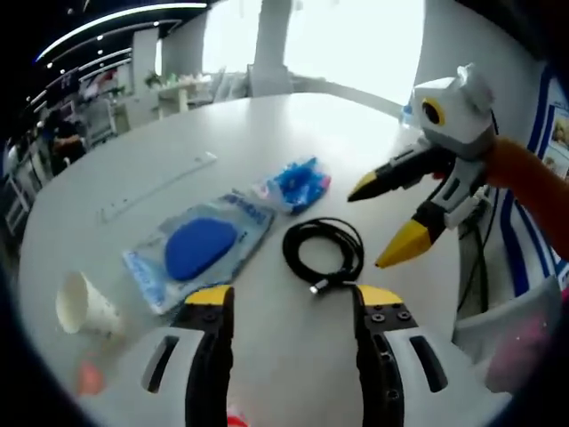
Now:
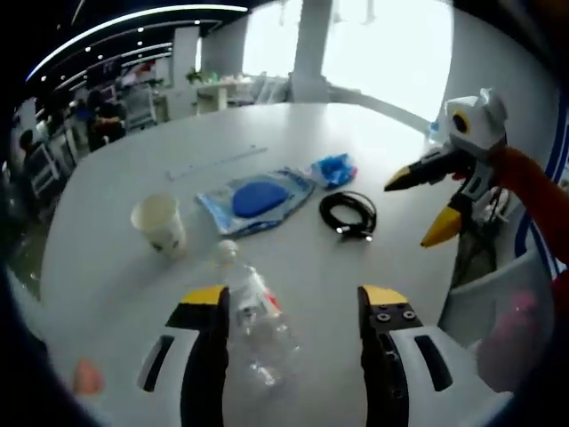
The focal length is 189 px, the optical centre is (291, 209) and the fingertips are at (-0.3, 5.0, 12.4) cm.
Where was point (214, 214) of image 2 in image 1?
[142, 284]
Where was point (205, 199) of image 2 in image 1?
[131, 259]
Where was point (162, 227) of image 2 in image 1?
[85, 323]
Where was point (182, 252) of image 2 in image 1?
[121, 338]
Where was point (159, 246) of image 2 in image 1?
[95, 331]
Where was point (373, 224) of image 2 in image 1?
[360, 263]
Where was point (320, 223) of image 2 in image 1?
[286, 272]
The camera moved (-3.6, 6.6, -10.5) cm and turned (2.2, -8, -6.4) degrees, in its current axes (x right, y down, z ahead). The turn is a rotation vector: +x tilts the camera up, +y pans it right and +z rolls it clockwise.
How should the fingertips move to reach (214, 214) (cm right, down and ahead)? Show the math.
Same point in image 1: (142, 284)
Lens distortion: too large to triangulate
Depth ≈ 27.5 cm
Right of the camera ≈ -11.9 cm
Down from the camera ≈ 0.8 cm
Offset = (right, down, depth) - fingertips = (-11.9, 0.8, 27.5) - (-0.3, 5.0, 12.4) = (-11.6, -4.2, 15.1) cm
Between the fingers? no
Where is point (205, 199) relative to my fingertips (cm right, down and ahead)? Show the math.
Same point in image 1: (131, 259)
Lens distortion: too large to triangulate
Depth ≈ 30.0 cm
Right of the camera ≈ -14.7 cm
Down from the camera ≈ -1.7 cm
Offset = (right, down, depth) - fingertips = (-14.7, -1.7, 30.0) - (-0.3, 5.0, 12.4) = (-14.4, -6.7, 17.6) cm
Between the fingers? no
